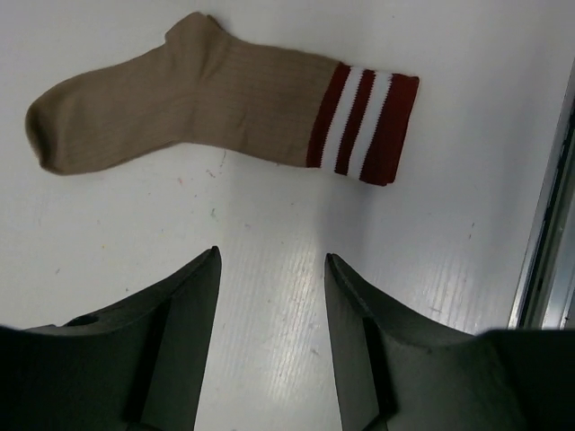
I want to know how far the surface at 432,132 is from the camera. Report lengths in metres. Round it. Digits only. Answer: 0.23
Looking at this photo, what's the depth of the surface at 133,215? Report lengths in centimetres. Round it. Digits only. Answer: 29
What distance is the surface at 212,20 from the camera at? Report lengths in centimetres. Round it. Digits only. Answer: 25
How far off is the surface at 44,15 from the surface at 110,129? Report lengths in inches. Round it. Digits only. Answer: 5
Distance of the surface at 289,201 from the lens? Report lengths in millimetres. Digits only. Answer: 256
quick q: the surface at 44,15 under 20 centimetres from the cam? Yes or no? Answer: No
